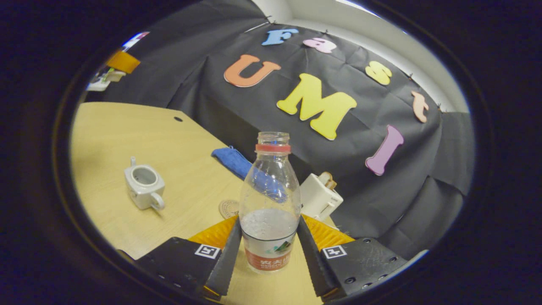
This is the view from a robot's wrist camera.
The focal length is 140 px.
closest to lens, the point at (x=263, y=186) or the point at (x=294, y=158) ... the point at (x=263, y=186)
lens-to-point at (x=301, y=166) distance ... 649mm
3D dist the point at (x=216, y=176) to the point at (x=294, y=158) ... 390mm
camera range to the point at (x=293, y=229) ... 103mm
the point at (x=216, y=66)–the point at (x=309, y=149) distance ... 946mm
